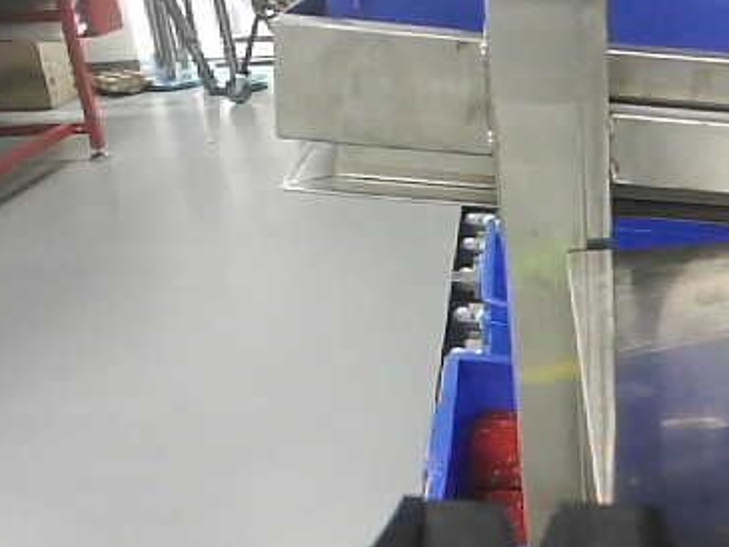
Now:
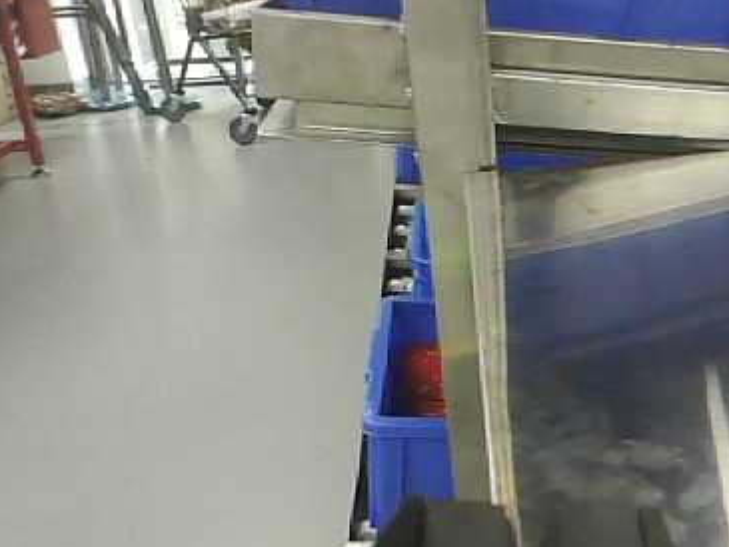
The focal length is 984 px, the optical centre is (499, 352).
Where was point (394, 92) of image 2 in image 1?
[470, 134]
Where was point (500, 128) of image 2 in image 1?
[618, 188]
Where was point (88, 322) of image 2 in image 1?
[135, 328]
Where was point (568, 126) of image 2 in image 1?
[717, 188]
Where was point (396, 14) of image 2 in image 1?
[476, 25]
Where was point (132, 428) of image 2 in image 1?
[171, 457]
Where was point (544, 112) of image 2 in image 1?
[683, 168]
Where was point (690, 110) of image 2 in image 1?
out of view
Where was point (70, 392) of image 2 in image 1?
[109, 410]
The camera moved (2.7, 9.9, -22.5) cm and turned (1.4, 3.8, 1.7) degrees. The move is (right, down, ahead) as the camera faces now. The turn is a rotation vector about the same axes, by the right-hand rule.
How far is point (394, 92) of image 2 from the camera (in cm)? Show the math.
Match in image 1: (470, 134)
Lens distortion: small
Corrected for the turn = (470, 134) rotated by (-1.4, -3.8, -1.7) degrees = (399, 160)
Disparity in y = 160 - 92 = 68 px
Pixels from centre = 160 - 352 = -192 px
Depth = (focal length * move down - pixels from centre * move ahead) / disparity = (984 * 9.9 - (-192) * (-22.5)) / 68 = (9741.6 - 4320) / 68 = 5421.6 / 68 = 79.7 cm
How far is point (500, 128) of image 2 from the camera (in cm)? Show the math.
Match in image 1: (618, 188)
Lens distortion: small
Corrected for the turn = (618, 188) rotated by (-1.4, -3.8, -1.7) degrees = (547, 211)
Disparity in y = 211 - 128 = 83 px
Pixels from centre = 211 - 352 = -141 px
Depth = (focal length * move down - pixels from centre * move ahead) / disparity = (984 * 9.9 - (-141) * (-22.5)) / 83 = (9741.6 - 3172.5) / 83 = 6569.1 / 83 = 79.1 cm
